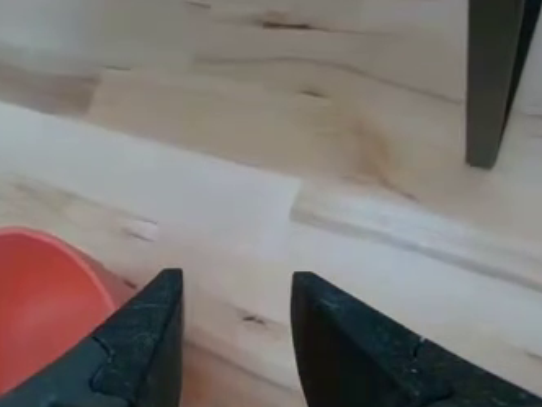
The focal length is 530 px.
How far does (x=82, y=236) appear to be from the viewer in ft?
1.01

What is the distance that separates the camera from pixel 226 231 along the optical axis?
0.921ft

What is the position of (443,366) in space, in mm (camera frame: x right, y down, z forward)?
(21, 20, 69)

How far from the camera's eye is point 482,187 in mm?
248

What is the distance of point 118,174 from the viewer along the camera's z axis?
0.31m

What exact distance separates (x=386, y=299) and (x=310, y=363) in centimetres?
18.9

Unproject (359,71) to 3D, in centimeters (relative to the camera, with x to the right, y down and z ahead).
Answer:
(4.4, -6.7, 27.8)

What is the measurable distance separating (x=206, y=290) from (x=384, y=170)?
0.11m

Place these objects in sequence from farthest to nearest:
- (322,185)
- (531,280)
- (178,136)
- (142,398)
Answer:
(178,136) → (322,185) → (531,280) → (142,398)

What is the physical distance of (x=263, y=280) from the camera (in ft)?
0.88

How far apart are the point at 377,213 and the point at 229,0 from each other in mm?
154

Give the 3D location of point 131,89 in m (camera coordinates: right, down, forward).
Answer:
(-0.087, -0.071, 0.321)

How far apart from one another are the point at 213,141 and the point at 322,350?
0.766 feet

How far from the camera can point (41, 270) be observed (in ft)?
0.86

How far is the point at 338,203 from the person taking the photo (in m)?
0.27

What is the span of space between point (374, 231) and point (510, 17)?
142 mm

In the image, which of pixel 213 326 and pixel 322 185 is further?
pixel 322 185

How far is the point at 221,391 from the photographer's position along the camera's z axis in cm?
6.1

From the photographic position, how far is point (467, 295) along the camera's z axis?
240mm

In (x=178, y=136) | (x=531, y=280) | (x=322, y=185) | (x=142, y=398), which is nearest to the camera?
(x=142, y=398)

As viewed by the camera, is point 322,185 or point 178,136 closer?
point 322,185

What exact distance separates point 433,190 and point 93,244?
0.617 feet

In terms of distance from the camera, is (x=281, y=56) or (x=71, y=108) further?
(x=71, y=108)
